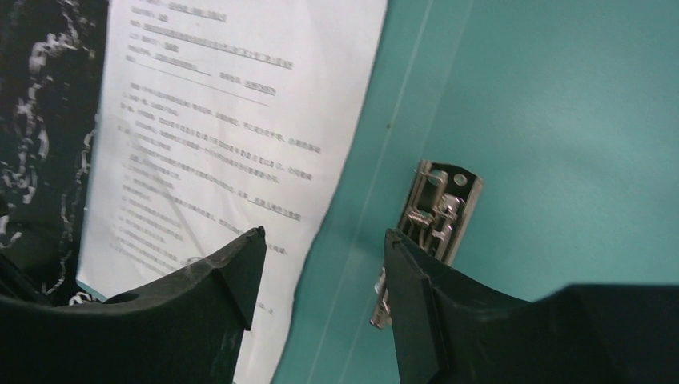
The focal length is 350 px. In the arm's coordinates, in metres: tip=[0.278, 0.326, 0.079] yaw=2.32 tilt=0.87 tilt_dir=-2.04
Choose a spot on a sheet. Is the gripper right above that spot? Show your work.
Sheet: at (233, 120)
Where the gripper would land: (365, 217)
Gap right in the picture ~ -0.091 m
Gap up in the picture ~ 0.061 m
Picture right, in the arm's axes = (cos(yaw), sin(yaw)) = (cos(2.32), sin(2.32)) = (-0.681, 0.732)
Picture up, in the arm's axes = (-sin(yaw), cos(yaw)) = (-0.732, -0.681)
Move = gap right * picture right + gap up * picture up = -0.091 * (-0.681, 0.732) + 0.061 * (-0.732, -0.681) = (0.017, -0.108) m
New position = tip + move = (0.278, 0.326) + (0.017, -0.108) = (0.295, 0.218) m
Distance to move = sqrt(0.017**2 + (-0.108)**2) = 0.109 m
Lined up (within 0.02 m)? 0.109 >= 0.02, so no
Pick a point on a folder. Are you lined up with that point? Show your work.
Folder: at (544, 105)
Where the gripper would land: (365, 217)
Gap right in the picture ~ 0.091 m
Gap up in the picture ~ 0.058 m
Picture right, in the arm's axes = (cos(yaw), sin(yaw)) = (cos(2.32), sin(2.32)) = (-0.681, 0.732)
Picture up, in the arm's axes = (-sin(yaw), cos(yaw)) = (-0.732, -0.681)
Move = gap right * picture right + gap up * picture up = 0.091 * (-0.681, 0.732) + 0.058 * (-0.732, -0.681) = (-0.104, 0.027) m
New position = tip + move = (0.278, 0.326) + (-0.104, 0.027) = (0.174, 0.353) m
Distance to move = sqrt((-0.104)**2 + 0.027**2) = 0.107 m
Lined up (within 0.02 m)? 0.107 >= 0.02, so no
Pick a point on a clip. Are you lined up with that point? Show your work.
Clip: at (437, 211)
Where the gripper would land: (365, 217)
Gap right in the picture ~ 0.042 m
Gap up in the picture ~ 0.005 m
Picture right, in the arm's axes = (cos(yaw), sin(yaw)) = (cos(2.32), sin(2.32)) = (-0.681, 0.732)
Picture up, in the arm's axes = (-sin(yaw), cos(yaw)) = (-0.732, -0.681)
Move = gap right * picture right + gap up * picture up = 0.042 * (-0.681, 0.732) + 0.005 * (-0.732, -0.681) = (-0.032, 0.027) m
New position = tip + move = (0.278, 0.326) + (-0.032, 0.027) = (0.246, 0.353) m
Distance to move = sqrt((-0.032)**2 + 0.027**2) = 0.042 m
Lined up (within 0.02 m)? 0.042 >= 0.02, so no
